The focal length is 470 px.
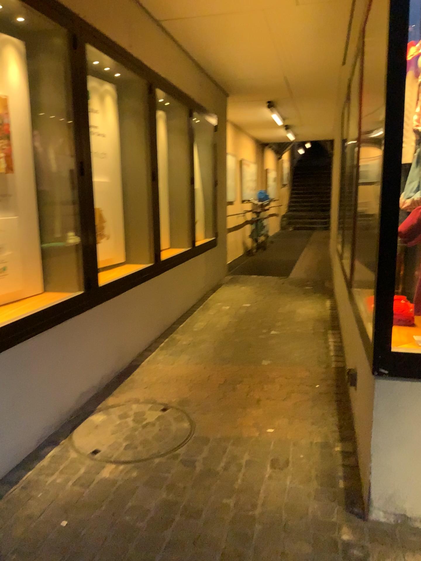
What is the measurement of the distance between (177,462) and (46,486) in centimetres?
58

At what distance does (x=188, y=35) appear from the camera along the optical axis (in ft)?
13.3

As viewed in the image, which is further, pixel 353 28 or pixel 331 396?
pixel 331 396

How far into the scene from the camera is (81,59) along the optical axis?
8.67 ft

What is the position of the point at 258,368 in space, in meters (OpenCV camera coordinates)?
(0.35, 0.68, 3.36)

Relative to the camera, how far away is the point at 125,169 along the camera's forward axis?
379cm

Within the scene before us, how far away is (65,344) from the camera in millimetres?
2627

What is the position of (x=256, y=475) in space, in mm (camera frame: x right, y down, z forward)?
(209, 896, 2072)

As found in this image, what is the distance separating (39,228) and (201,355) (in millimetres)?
1560

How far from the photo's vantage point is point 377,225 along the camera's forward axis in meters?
1.55

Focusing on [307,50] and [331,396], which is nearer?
[331,396]

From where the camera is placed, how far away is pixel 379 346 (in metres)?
1.61

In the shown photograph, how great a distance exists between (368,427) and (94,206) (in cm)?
271

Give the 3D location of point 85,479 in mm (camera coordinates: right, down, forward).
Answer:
(-543, 900, 2037)

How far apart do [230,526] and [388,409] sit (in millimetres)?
734

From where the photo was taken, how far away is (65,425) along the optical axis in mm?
2570

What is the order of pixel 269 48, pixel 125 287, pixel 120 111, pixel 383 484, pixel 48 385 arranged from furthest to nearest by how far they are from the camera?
pixel 269 48 → pixel 120 111 → pixel 125 287 → pixel 48 385 → pixel 383 484

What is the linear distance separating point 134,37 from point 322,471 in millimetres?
3189

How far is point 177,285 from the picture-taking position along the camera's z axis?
4805 millimetres

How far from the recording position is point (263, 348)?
12.4ft

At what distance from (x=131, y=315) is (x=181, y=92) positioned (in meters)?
2.44

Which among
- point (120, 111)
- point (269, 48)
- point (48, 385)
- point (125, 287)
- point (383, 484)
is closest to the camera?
point (383, 484)

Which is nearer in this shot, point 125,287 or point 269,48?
point 125,287
